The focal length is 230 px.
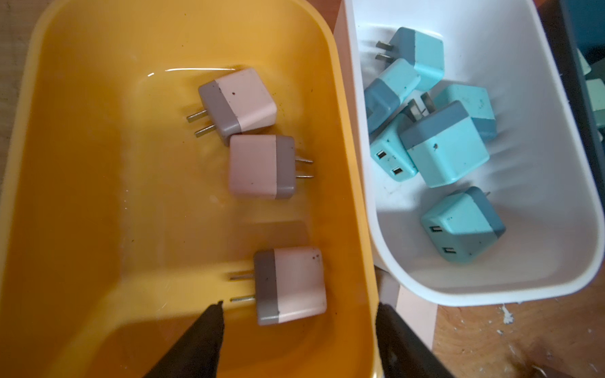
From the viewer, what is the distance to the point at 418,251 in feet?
0.626

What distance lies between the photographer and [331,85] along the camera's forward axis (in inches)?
5.56

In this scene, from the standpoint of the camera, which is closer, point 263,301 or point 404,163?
point 263,301

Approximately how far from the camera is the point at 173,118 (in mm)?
176

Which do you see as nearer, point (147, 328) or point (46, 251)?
point (46, 251)

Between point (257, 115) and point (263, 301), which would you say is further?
point (257, 115)

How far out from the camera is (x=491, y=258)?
0.565 feet

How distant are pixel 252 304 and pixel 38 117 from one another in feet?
0.502

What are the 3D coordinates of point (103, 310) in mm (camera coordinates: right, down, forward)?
(-121, 69, 136)

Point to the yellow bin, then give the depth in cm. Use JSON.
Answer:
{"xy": [38, 94], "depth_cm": 10.8}

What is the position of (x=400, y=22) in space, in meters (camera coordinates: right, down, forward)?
(0.099, -0.157, 0.230)

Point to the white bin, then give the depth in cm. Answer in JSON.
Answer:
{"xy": [532, 94], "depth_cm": 18.3}

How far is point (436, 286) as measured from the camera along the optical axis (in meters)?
0.136

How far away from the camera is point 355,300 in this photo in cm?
12.5

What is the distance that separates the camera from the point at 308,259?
0.485ft

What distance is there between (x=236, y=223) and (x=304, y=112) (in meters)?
0.100

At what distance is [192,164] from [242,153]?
0.158 feet

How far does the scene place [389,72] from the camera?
0.174 m

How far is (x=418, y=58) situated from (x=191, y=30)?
0.604 feet
